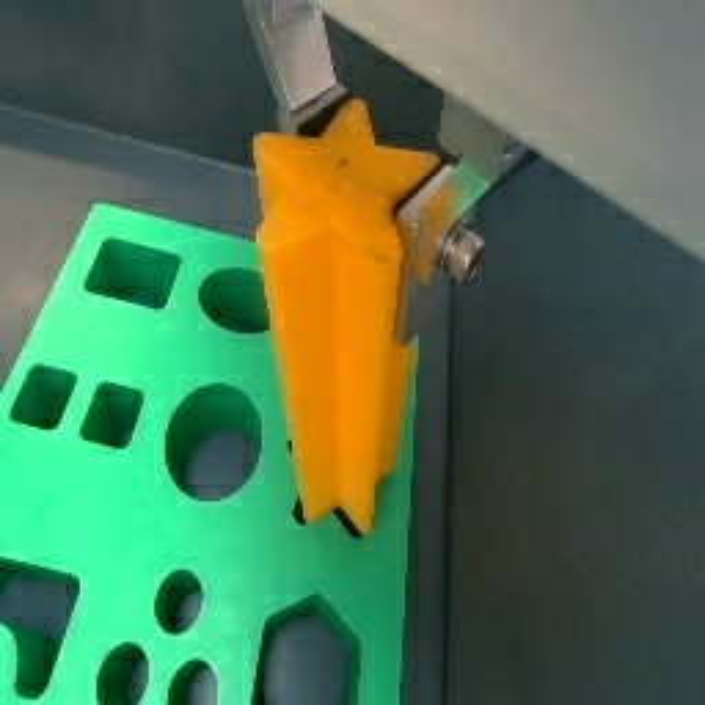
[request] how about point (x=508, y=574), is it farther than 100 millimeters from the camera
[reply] Yes
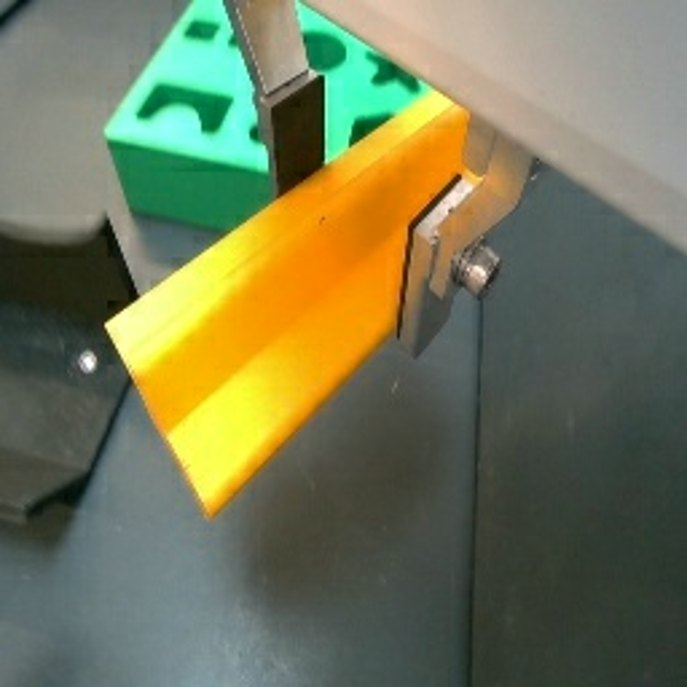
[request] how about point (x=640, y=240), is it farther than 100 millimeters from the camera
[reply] Yes
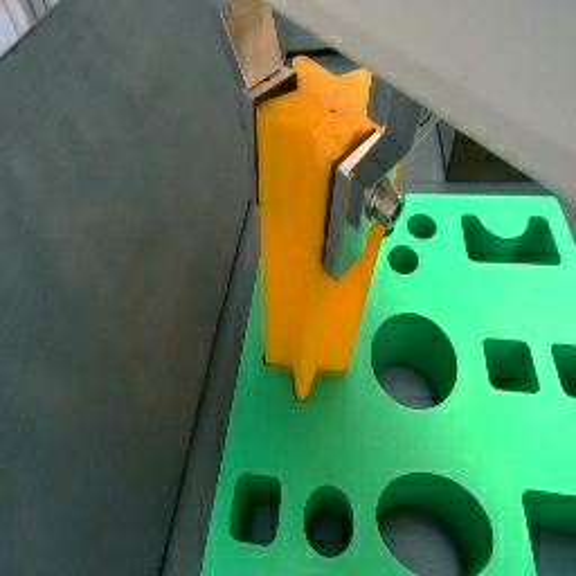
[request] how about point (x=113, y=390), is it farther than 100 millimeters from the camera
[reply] Yes
